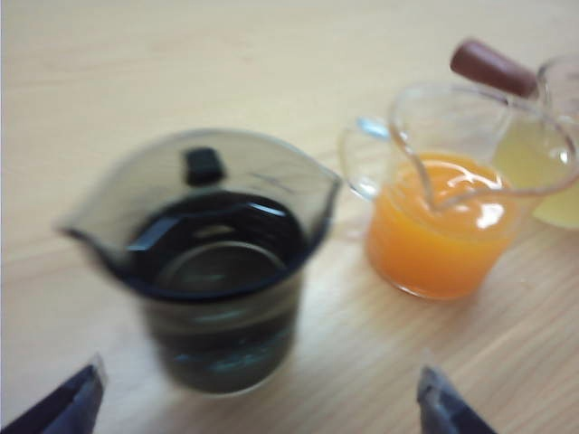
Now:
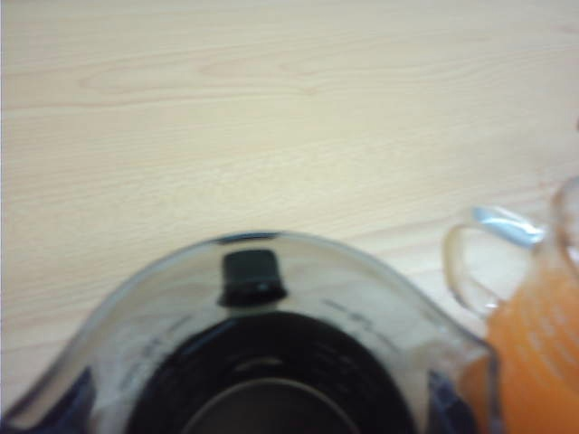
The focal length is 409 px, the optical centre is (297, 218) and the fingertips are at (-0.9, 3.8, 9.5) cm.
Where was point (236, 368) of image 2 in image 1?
[199, 234]
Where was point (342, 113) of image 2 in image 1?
[271, 73]
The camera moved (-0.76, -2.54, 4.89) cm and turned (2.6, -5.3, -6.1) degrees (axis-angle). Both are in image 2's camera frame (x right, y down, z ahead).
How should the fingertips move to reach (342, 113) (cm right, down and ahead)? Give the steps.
In image 1: (271, 73)
Lens distortion: small
With the camera's turn undone = (271, 73) rotated by (-2.6, 5.3, 6.1) degrees = (323, 94)
Shift in x = 323 − 342 = -19 px
Pixels from centre = 323 − 297 = 26 px
Depth = (focal length × move right − pixels from centre × move ahead) / shift = (409 × (-0.76) − 26 × 4.89) / (-19) = (-310.84 − 127.14) / (-19) = -437.98 / (-19) = 23.1 cm
Right of the camera = (x − centre x) × depth / focal length = (342 − 297) × 23.1 / 409 = 2.5 cm
Down from the camera = (y − centre y) × depth / focal length = (113 − 218) × 23.1 / 409 = -5.9 cm
From the fingertips = (right, down, depth) − fingertips = (2.5, -5.9, 23.1) − (-0.9, 3.8, 9.5) = (3.4, -9.7, 13.6) cm
Between the fingers? no
